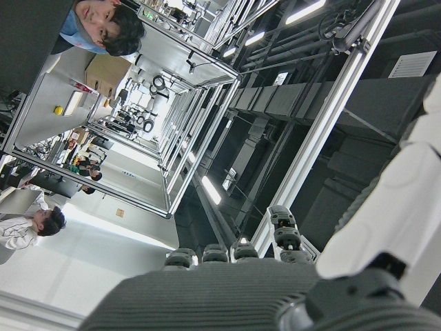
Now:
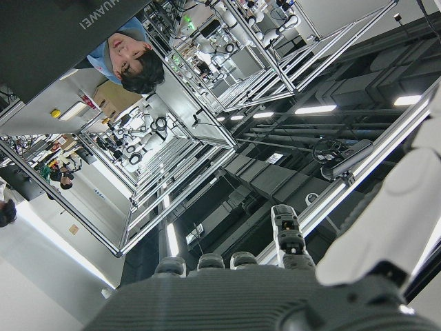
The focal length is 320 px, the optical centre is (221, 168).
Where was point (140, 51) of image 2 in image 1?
[111, 10]
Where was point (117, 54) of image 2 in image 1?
[90, 23]
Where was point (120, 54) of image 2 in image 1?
[93, 22]
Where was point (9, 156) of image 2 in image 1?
[36, 164]
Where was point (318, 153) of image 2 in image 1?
[325, 32]
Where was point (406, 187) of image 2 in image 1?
on the gripper
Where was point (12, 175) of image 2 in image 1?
[46, 181]
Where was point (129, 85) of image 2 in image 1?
[114, 51]
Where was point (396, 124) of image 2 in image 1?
out of view
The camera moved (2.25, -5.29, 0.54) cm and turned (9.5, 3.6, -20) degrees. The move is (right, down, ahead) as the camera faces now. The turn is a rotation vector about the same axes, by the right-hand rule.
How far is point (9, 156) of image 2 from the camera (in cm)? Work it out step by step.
In image 1: (36, 164)
Lens distortion: small
Without the rotation = (36, 164) rotated by (-9.5, -3.6, 20) degrees = (13, 148)
Shift in y = 148 - 156 = -8 px, too small to triangulate
Depth by eye: about 204.0 cm
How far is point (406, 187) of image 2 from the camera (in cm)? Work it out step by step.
In image 1: it moves with the camera, so can't triangulate
Depth by eye: about 7.2 cm
